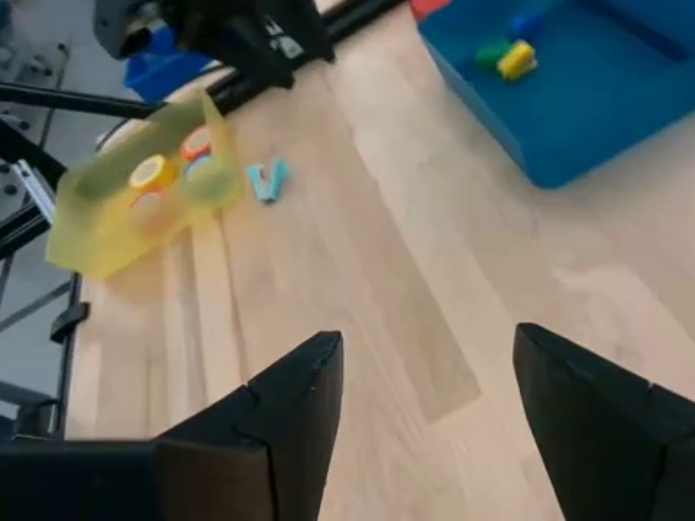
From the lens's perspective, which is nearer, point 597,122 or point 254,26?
point 254,26

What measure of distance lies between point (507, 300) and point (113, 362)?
0.439 metres

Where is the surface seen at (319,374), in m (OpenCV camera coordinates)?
(-0.005, 0.019, 0.080)

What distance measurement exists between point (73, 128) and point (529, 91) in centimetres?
367.8

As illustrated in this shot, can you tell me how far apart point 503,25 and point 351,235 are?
1.058 ft

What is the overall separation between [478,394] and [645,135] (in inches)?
10.02

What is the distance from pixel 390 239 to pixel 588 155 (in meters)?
0.190

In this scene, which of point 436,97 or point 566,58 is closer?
point 566,58

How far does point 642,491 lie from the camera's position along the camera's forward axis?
0.195ft

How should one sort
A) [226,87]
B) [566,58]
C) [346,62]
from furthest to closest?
[226,87]
[346,62]
[566,58]

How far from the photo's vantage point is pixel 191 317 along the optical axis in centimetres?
52.9

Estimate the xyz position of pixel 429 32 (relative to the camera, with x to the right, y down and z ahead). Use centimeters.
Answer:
(9.4, -26.1, 53.1)

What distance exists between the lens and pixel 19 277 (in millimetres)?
2636

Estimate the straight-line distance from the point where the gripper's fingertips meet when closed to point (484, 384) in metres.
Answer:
0.258

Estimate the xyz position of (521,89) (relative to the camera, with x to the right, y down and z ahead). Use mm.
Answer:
(185, -182, 484)

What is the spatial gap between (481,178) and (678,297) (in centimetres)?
19.9

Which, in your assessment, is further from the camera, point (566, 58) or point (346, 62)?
point (346, 62)

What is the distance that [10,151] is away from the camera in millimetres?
691

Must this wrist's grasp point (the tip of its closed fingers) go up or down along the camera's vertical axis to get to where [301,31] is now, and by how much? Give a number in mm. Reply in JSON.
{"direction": "up", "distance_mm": 181}

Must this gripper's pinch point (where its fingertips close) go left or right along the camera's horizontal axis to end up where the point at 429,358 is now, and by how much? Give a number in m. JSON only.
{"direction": "right", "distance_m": 0.047}

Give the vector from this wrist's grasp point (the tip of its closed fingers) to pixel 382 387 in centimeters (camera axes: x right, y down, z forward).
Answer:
(1.1, 8.4, 27.1)

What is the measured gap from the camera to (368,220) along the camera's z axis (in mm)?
484

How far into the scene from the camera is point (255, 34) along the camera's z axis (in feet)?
0.987

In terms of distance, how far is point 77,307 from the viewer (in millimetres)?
631

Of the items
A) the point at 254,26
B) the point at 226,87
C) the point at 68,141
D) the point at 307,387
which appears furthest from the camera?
the point at 68,141

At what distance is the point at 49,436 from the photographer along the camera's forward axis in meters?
0.523

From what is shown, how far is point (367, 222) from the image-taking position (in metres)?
0.484
